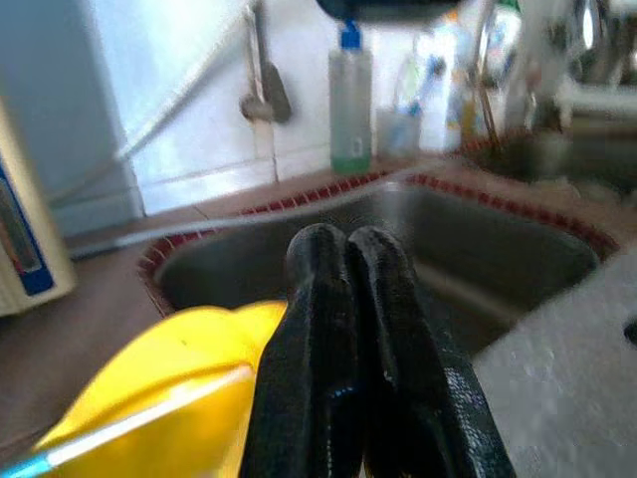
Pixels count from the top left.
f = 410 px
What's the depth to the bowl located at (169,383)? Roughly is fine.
18 cm
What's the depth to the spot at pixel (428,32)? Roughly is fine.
63 cm
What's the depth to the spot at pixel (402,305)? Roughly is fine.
7 cm
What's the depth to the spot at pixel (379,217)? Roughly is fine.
60 cm
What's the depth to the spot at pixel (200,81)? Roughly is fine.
48 cm
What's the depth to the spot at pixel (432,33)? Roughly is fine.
63 cm
